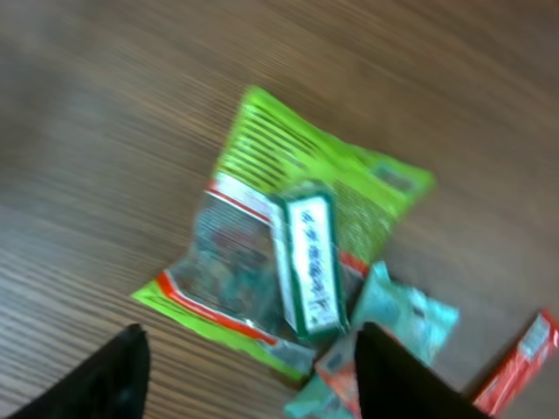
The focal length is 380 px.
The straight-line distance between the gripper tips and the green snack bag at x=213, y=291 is 14.5 centimeters.
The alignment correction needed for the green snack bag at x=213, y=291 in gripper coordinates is 2.5 centimeters to the left and 7.8 centimeters down.
